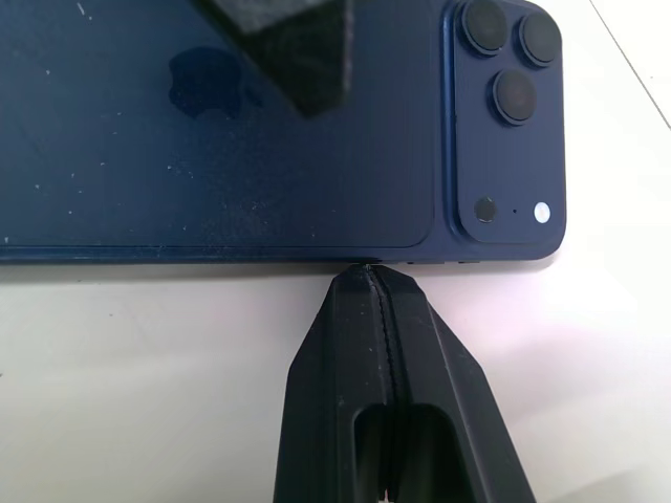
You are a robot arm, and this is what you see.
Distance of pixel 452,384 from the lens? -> Approx. 0.060 m.
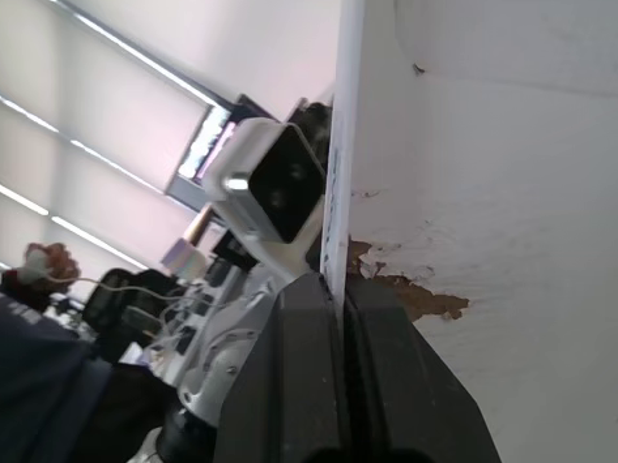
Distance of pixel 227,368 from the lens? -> Approx. 0.284 m.
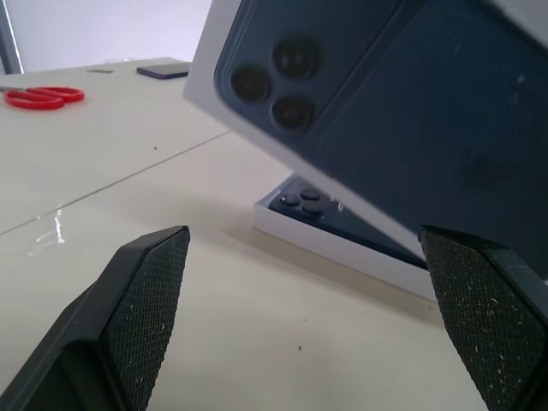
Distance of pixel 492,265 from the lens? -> Approx. 0.070 m.
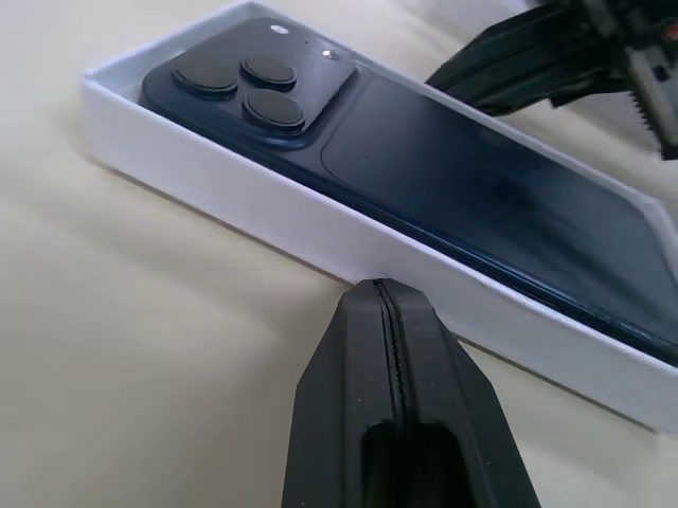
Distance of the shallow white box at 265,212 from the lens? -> Approx. 0.098 m.
